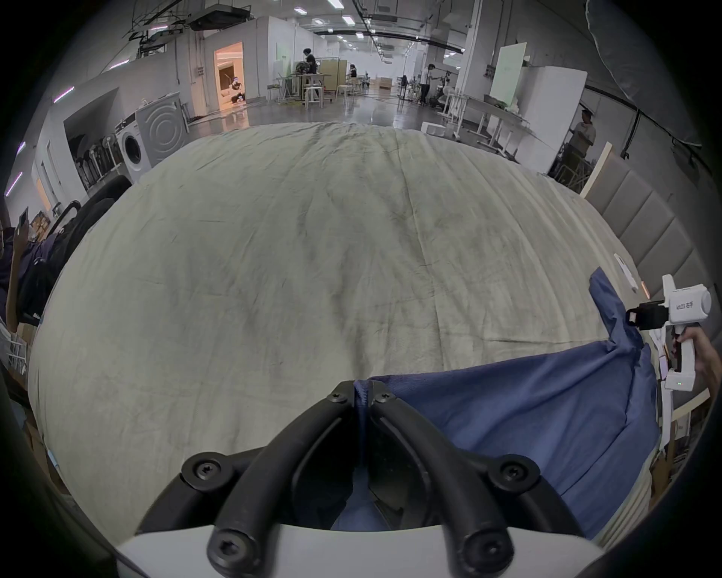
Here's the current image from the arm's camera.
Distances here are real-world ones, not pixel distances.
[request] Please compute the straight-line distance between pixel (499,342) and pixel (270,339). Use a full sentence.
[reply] The distance separating pixel (499,342) and pixel (270,339) is roughly 219 millimetres.
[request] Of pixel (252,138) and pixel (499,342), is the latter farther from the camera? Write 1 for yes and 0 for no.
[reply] 0
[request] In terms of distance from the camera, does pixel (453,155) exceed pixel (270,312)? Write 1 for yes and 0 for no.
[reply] 1
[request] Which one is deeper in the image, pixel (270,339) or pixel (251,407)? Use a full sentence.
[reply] For pixel (251,407) versus pixel (270,339), the deeper object is pixel (270,339).
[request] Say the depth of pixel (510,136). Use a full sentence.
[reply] The camera's distance to pixel (510,136) comes out to 2287 millimetres.
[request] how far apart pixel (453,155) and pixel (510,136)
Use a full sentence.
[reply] From pixel (453,155) to pixel (510,136) it is 3455 millimetres.
